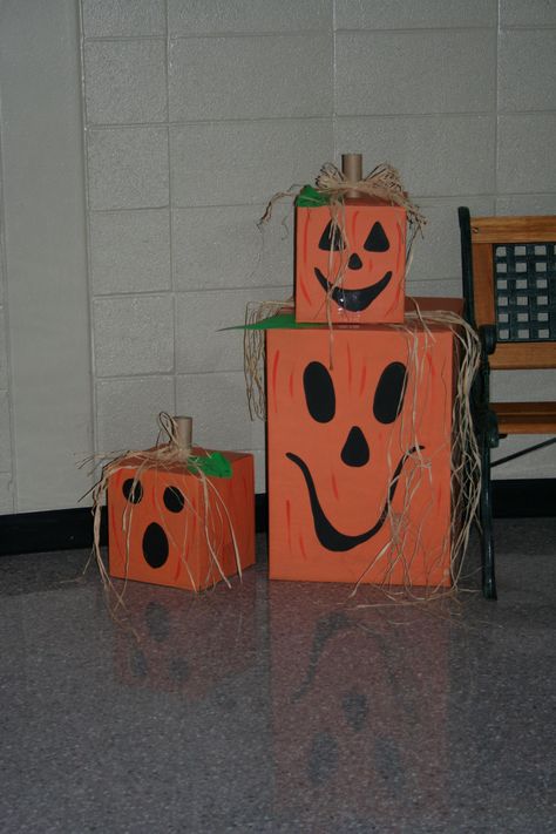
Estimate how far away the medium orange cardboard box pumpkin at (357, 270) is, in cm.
262.5
